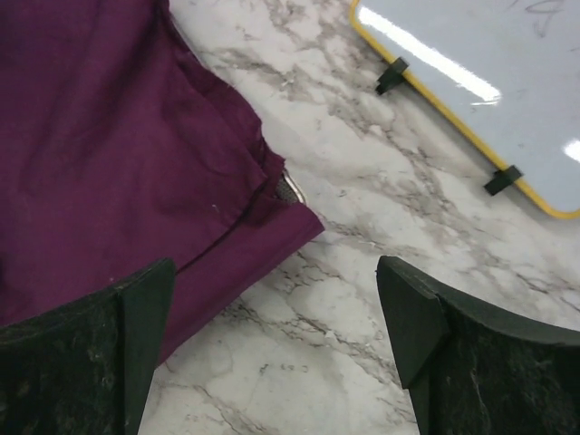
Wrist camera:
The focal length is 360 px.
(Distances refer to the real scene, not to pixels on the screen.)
the spot at pixel (43, 305) ↔ the spot at pixel (239, 304) distance:
15.8cm.
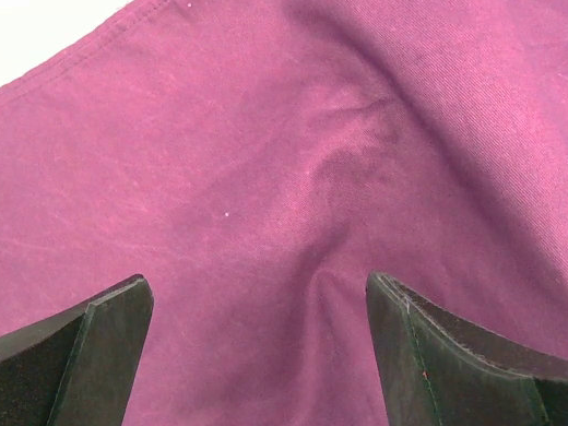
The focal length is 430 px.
the spot at pixel (427, 180) ↔ the spot at pixel (470, 282) distance:
5.1cm.
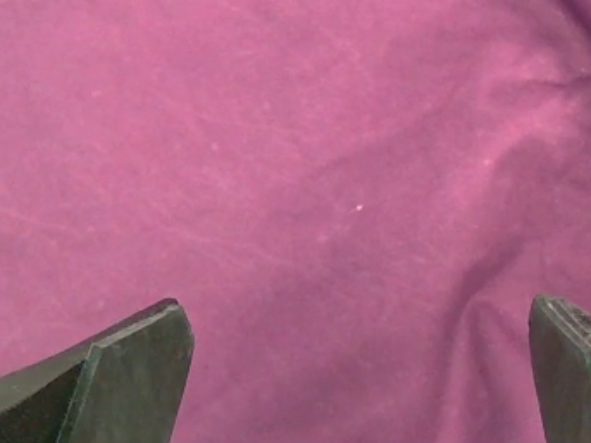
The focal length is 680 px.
the spot at pixel (19, 402) ↔ the spot at pixel (500, 250) distance:
17.6cm.
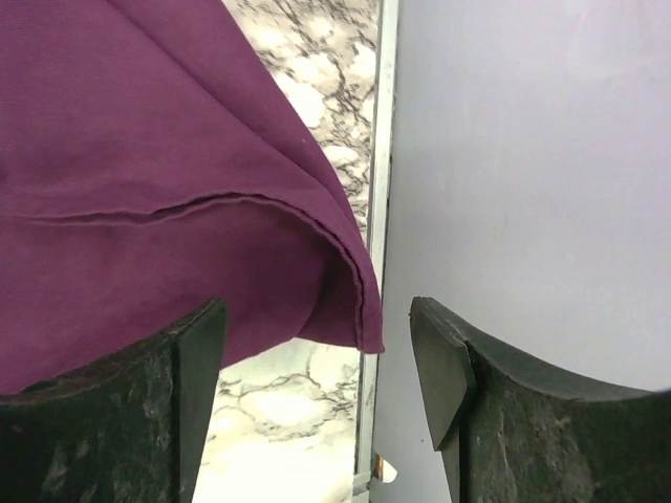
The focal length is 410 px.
the spot at pixel (15, 318) ↔ the spot at pixel (340, 340) distance:
13.5cm.
